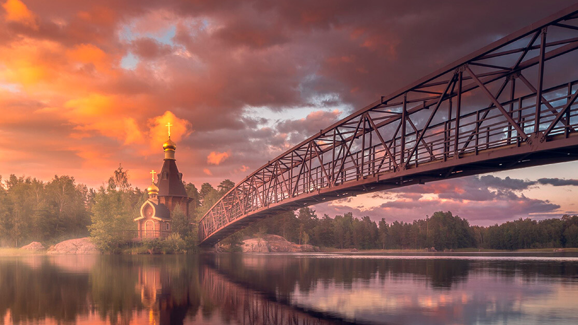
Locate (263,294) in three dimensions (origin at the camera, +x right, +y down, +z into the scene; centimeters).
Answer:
(-161, 771, 2322)

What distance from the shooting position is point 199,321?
15.2m

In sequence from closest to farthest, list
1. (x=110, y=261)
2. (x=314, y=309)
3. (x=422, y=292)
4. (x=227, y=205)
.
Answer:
(x=314, y=309)
(x=422, y=292)
(x=110, y=261)
(x=227, y=205)

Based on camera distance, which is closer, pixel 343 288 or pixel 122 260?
pixel 343 288

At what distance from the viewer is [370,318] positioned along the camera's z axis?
16927 mm

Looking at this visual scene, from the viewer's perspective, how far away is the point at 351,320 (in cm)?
1651

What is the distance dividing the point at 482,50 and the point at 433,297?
12.8 meters

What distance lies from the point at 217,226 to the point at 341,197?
40.3m

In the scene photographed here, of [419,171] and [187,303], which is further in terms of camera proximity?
[419,171]

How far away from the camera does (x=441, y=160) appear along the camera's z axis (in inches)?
1010

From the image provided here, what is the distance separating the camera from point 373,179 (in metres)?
30.5

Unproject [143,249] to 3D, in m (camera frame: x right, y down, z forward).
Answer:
(-28.17, 16.77, 74.20)

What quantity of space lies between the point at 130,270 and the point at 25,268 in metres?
11.2

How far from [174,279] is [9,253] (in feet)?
192

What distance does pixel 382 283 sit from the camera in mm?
30171

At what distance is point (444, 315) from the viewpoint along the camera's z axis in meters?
18.1

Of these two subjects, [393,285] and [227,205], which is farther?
[227,205]

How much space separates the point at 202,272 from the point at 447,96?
24556 mm

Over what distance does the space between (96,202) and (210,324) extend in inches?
2649

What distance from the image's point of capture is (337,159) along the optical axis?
37812mm

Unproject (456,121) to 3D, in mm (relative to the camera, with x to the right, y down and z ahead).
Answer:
(8808, -2070, 24636)

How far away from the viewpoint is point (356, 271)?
40847mm

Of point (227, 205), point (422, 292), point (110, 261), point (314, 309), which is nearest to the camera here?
point (314, 309)
